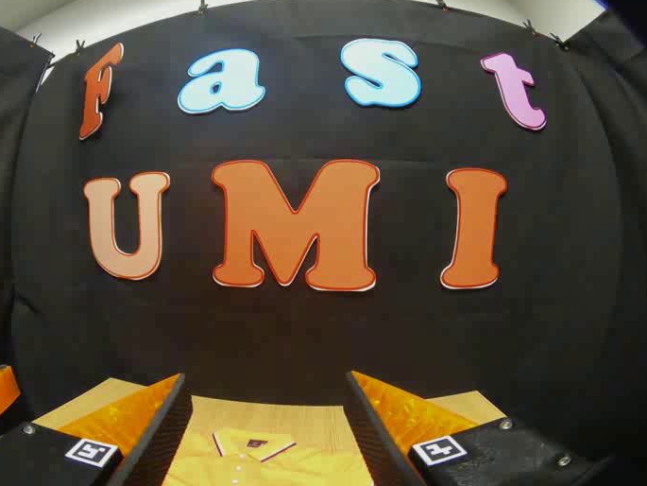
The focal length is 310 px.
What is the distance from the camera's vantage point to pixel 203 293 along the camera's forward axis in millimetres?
647

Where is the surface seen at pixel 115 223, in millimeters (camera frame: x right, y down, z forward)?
(-518, -58, 632)

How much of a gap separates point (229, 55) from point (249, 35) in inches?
3.71

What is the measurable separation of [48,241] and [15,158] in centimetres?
33.0

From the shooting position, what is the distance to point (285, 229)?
24.95 inches

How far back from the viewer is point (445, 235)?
2.149 ft

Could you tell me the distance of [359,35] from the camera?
2.081 ft

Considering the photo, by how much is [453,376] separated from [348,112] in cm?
79.9

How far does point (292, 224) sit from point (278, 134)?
231mm

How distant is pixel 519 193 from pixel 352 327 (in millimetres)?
568

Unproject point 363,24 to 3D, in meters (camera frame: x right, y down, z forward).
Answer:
(0.154, -0.683, 0.632)

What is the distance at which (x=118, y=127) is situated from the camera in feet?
2.048

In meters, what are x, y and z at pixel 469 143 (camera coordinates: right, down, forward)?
(0.371, -0.269, 0.646)

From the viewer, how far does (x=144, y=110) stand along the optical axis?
2.050ft

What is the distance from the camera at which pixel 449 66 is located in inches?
25.28

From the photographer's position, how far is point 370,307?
0.664 m

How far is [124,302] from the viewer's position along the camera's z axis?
2.118 ft

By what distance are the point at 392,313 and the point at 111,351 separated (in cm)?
77.3
